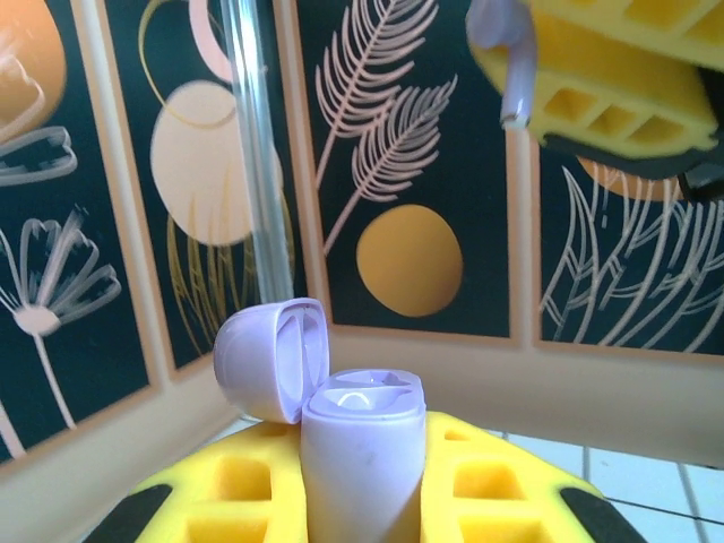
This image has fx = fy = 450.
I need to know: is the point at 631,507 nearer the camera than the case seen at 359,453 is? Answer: No.
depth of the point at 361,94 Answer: Approximately 68 centimeters.
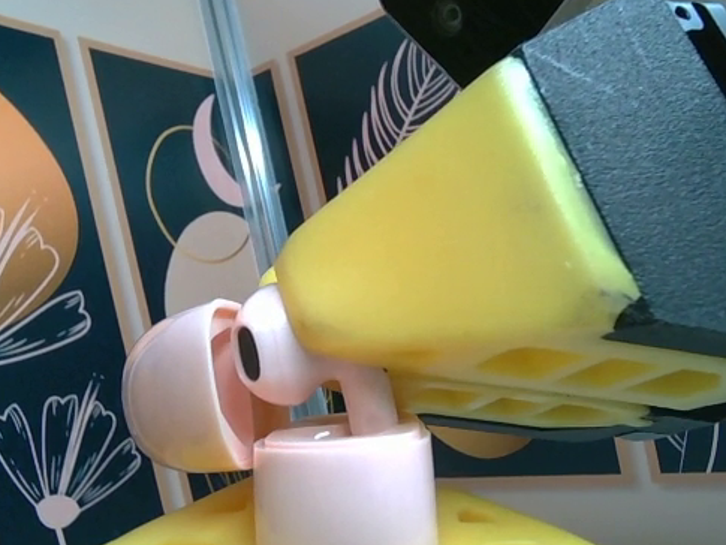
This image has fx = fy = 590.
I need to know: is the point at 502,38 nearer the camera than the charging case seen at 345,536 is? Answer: No.
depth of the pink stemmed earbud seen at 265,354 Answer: Approximately 7 centimeters.
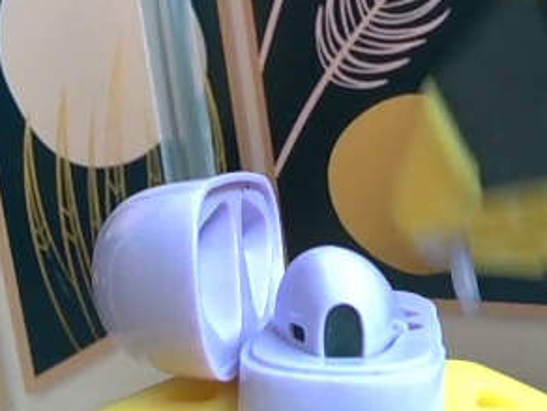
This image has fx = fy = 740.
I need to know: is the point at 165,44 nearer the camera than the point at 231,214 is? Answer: No.
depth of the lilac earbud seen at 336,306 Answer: Approximately 7 centimeters.
